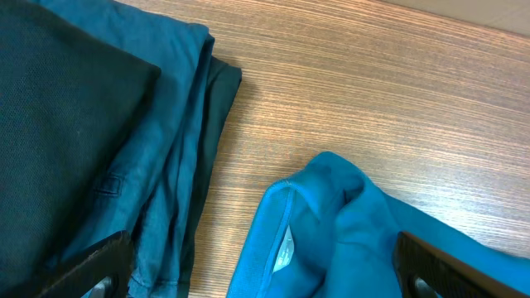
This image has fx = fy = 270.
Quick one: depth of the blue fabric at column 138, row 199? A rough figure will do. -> 19 centimeters
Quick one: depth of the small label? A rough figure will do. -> 25 centimeters
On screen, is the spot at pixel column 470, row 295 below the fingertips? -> Yes
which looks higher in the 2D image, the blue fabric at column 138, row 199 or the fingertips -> The blue fabric at column 138, row 199
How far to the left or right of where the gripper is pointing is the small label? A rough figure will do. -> Right 2 centimeters
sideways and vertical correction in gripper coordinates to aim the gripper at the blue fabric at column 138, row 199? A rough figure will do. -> Left 9 centimeters and down 4 centimeters
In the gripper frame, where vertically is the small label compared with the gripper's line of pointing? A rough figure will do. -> Down 13 centimeters
